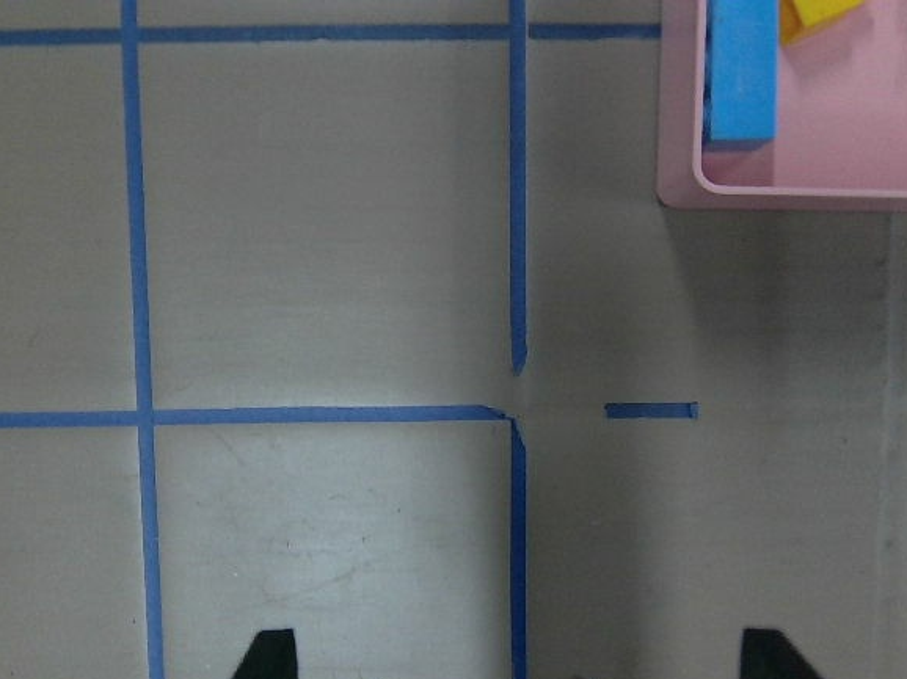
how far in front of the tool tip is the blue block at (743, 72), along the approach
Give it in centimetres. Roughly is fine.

29 cm

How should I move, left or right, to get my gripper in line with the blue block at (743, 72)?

right

